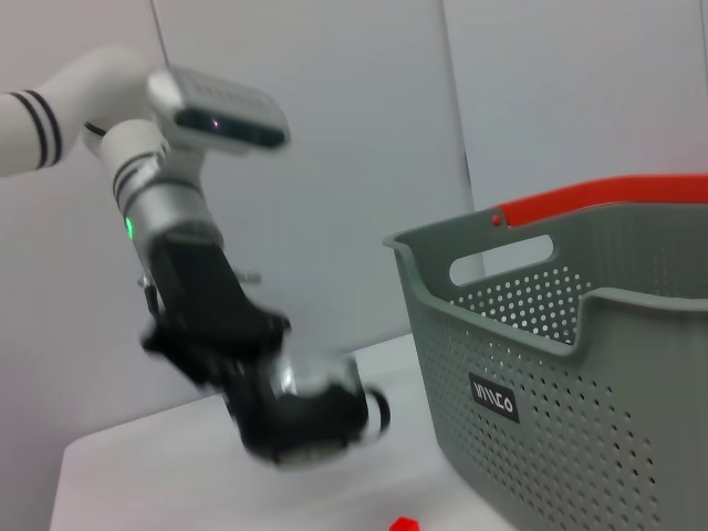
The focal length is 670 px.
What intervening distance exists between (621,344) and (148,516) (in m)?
0.478

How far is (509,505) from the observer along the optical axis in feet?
1.555

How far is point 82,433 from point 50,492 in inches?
3.31

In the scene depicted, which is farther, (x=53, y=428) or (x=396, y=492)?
(x=53, y=428)

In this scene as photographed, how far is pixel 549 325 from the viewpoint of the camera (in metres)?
0.659

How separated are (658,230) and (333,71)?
0.458 meters

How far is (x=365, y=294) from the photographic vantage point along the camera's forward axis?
3.073ft

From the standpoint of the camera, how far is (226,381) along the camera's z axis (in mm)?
430

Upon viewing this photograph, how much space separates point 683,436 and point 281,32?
704 millimetres

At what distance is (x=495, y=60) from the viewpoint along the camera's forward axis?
83.8 centimetres

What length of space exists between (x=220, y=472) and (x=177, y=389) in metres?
0.234

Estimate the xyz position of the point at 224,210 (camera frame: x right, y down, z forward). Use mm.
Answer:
(-175, -74, 860)

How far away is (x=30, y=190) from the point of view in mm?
792

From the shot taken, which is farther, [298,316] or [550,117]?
[298,316]

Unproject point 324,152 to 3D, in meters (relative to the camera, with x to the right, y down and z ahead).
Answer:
(-0.048, -0.154, 0.888)

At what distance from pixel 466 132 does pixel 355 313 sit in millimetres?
296

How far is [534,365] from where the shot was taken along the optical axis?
0.389 meters

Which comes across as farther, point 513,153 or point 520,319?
point 513,153

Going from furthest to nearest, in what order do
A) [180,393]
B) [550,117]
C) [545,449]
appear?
[180,393] > [550,117] > [545,449]

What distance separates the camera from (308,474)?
633mm

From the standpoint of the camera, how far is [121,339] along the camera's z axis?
850 mm

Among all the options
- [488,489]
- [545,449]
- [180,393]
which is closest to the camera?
[545,449]

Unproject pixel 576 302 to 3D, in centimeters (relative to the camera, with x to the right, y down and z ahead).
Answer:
(21.3, 3.4, 66.5)
